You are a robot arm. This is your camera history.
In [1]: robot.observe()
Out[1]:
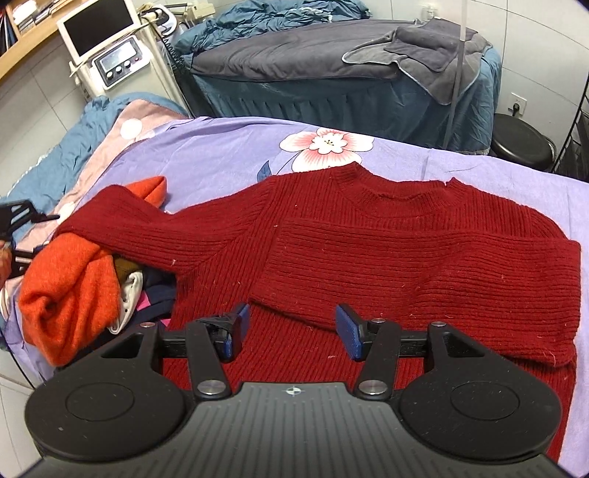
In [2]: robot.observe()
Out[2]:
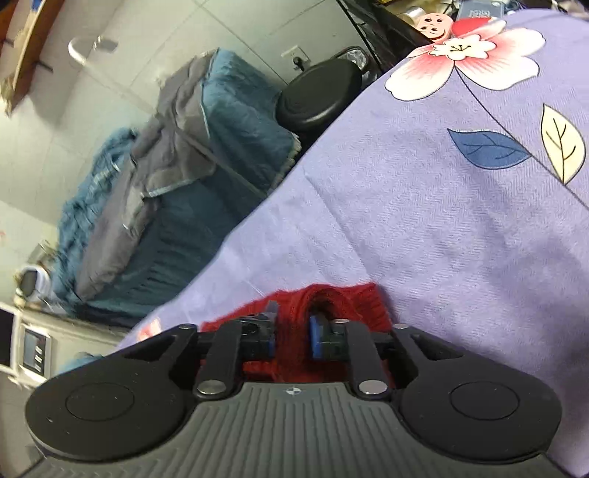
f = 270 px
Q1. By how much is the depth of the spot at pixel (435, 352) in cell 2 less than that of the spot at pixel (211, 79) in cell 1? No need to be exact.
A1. 1138 millimetres.

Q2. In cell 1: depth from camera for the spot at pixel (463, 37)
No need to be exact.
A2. 452 millimetres.

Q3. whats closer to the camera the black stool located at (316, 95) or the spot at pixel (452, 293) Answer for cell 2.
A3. The spot at pixel (452, 293).

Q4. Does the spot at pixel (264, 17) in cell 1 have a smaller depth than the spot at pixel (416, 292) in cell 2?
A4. Nope.

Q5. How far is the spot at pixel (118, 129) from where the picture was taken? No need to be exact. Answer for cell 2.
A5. 1195 millimetres.

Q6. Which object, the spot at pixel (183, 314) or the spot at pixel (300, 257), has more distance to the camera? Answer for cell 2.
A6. The spot at pixel (183, 314).

